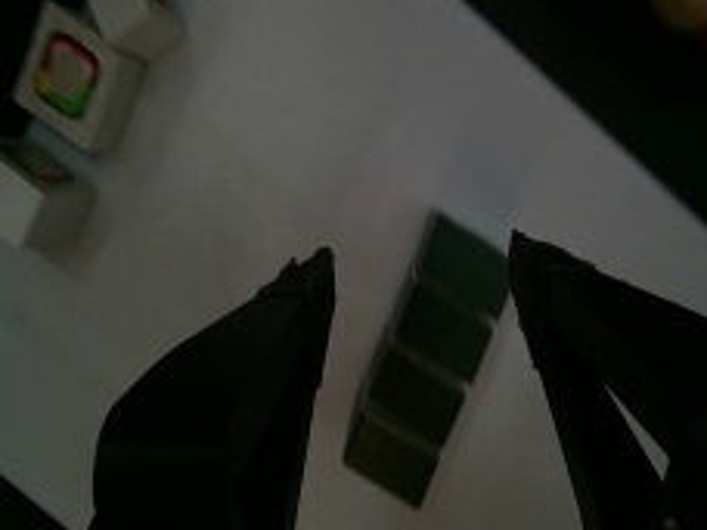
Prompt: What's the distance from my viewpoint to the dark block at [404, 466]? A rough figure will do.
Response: 0.21 m

